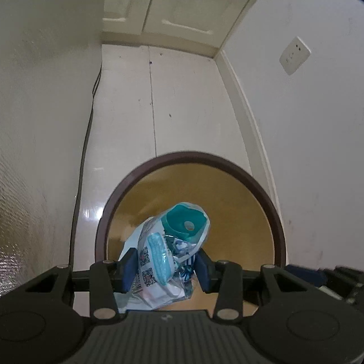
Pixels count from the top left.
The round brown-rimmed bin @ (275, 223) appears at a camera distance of 282mm.
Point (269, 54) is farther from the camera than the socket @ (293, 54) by 92mm.
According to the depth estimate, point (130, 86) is 637mm from the camera.
